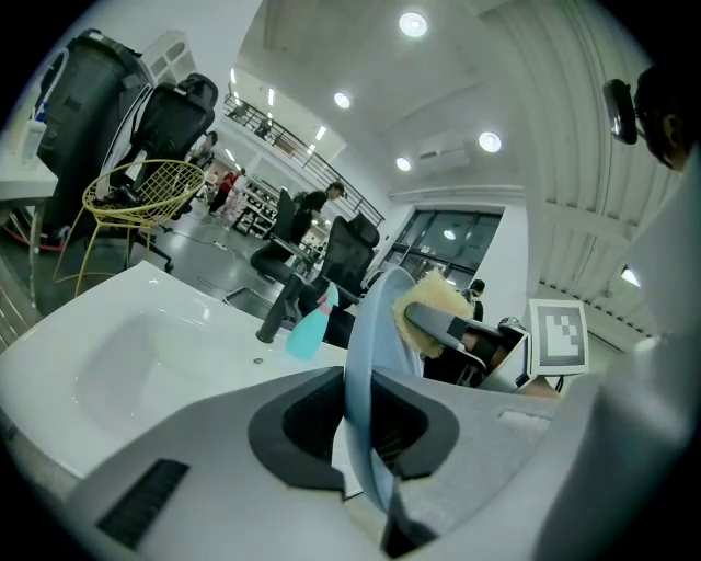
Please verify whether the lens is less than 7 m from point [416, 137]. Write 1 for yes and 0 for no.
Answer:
1
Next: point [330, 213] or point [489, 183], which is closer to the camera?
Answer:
Point [489, 183].
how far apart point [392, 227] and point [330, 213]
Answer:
2.27 m.
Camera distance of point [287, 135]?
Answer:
4.21 m.
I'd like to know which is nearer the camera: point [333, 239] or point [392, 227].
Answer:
Point [333, 239].
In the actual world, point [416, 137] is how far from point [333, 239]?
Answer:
5.31 m.
